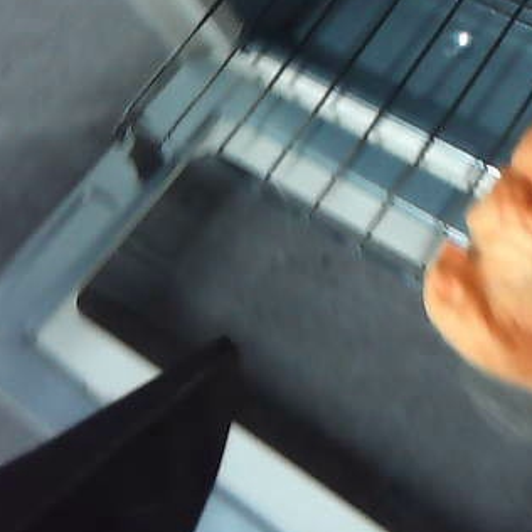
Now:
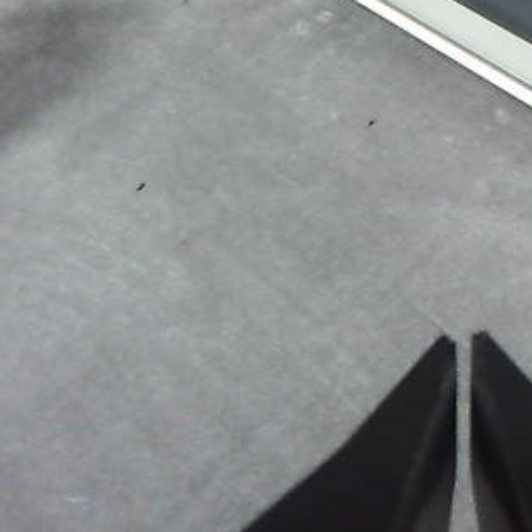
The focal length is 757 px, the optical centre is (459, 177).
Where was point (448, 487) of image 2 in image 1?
on the gripper
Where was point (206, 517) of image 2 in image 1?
out of view
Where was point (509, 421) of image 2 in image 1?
on the gripper
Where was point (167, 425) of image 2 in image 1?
out of view
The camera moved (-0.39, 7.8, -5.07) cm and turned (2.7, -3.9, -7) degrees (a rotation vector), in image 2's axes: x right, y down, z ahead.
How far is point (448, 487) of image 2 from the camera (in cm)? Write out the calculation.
Same point in image 1: it moves with the camera, so can't triangulate
Estimated depth ≈ 10.7 cm
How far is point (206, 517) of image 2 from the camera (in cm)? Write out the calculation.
Same point in image 1: out of view, so can't triangulate
Estimated depth ≈ 31.3 cm
